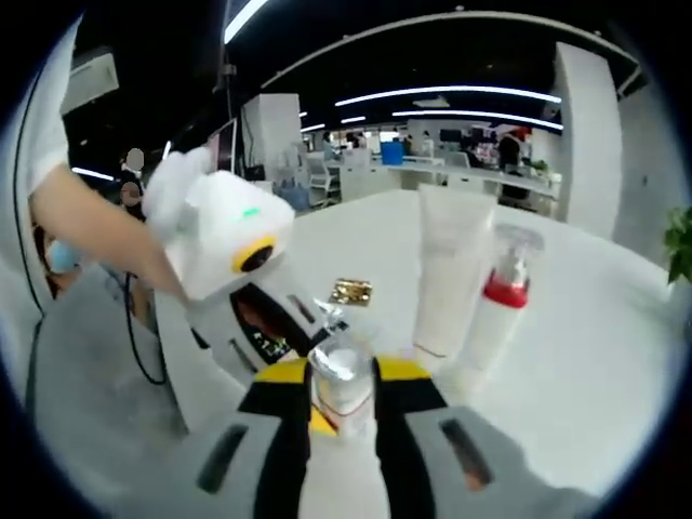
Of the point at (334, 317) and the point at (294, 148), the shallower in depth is the point at (334, 317).
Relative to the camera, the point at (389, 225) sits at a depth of 0.65 m.
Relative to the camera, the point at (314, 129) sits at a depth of 5.14 m.
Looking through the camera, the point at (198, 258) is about 0.09 m away.
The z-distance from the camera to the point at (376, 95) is 4.18 m.
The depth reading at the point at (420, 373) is 0.08 m.
